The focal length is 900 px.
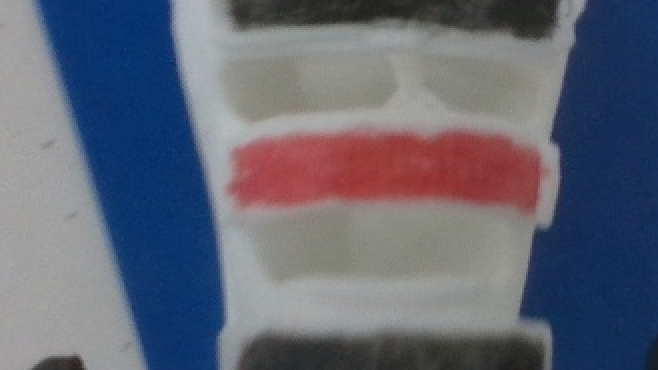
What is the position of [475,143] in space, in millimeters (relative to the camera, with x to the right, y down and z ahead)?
(20, -6, 122)

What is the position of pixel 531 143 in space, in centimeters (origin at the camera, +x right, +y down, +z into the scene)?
(2.8, -0.6, 12.6)

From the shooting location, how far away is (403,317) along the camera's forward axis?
0.128 meters

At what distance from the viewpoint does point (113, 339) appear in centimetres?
16.5

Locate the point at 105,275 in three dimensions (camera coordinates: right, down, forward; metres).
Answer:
(-0.039, 0.016, 0.159)

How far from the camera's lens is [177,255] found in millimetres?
159

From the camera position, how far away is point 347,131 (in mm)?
120

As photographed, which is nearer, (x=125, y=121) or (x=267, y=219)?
(x=267, y=219)

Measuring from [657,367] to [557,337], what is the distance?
0.060 metres

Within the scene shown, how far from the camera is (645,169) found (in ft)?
0.512

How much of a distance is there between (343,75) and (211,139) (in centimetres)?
2.1

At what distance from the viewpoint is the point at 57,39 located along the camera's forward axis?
5.62 inches

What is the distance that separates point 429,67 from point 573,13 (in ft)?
0.105

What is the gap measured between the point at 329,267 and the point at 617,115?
0.059m

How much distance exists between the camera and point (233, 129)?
0.126 meters

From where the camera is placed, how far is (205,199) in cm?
15.5

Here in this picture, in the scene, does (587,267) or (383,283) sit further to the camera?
(587,267)

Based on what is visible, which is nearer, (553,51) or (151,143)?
(553,51)

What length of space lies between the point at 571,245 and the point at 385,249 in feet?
0.171

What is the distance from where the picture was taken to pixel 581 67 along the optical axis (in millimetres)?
146

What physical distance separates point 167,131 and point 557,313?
8.0 centimetres
